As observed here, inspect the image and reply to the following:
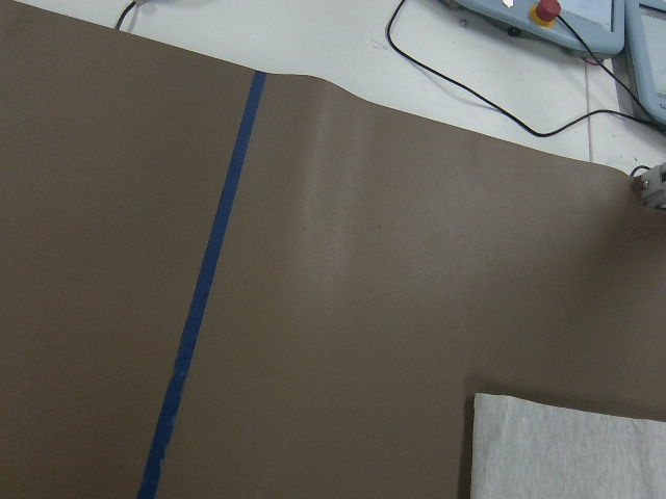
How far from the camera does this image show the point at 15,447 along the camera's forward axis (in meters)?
0.281

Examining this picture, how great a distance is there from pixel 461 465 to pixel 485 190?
223mm

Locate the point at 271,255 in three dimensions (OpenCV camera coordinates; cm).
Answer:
(-4.6, 0.2, 35.7)

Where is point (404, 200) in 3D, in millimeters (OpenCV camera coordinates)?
(58, -43, 399)

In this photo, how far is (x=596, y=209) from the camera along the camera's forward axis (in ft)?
1.442

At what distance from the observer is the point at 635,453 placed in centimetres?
36.8

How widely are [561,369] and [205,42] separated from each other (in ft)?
1.580

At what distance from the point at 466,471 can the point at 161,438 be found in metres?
0.206

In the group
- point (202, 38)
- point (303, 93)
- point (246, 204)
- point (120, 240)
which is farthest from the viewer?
point (202, 38)

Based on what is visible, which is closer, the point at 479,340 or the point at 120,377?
the point at 120,377

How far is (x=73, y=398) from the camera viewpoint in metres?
0.297

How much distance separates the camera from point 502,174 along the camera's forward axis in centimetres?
43.0

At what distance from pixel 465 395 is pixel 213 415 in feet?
0.587

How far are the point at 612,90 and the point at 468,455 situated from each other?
0.555m

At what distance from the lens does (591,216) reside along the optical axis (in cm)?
43.5

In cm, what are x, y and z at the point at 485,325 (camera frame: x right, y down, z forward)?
(11.8, 5.7, 37.7)

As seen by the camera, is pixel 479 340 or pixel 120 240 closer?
pixel 120 240

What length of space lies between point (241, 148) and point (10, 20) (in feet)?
0.673

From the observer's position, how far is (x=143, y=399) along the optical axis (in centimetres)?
30.5

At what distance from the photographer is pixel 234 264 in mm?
348

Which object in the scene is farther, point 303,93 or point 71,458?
point 303,93

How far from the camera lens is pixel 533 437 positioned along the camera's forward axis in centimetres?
35.3

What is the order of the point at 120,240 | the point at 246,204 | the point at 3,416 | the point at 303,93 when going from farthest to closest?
the point at 303,93 > the point at 246,204 > the point at 120,240 > the point at 3,416
